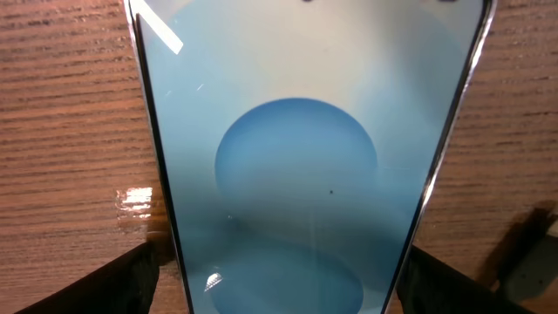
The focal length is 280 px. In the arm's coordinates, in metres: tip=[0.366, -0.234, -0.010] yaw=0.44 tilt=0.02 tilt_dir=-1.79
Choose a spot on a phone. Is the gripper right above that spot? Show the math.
Phone: at (302, 90)
Going straight down, the gripper lands at: (276, 258)
Gap right in the picture ≈ 0.005 m
Gap up in the picture ≈ 0.058 m
Picture right, in the arm's axes = (cos(yaw), sin(yaw)) = (cos(0.44), sin(0.44)) = (0.905, 0.426)
Picture up, in the arm's axes = (-sin(yaw), cos(yaw)) = (-0.426, 0.905)
Move = gap right × picture right + gap up × picture up = 0.005 × (0.905, 0.426) + 0.058 × (-0.426, 0.905) = (-0.020, 0.055) m
Goal = tip + move = (0.366, -0.234) + (-0.020, 0.055) = (0.346, -0.179) m
Distance to move = √((-0.020)² + 0.055²) = 0.059 m
Lined up (within 0.02 m)? 0.059 ≥ 0.02, so no
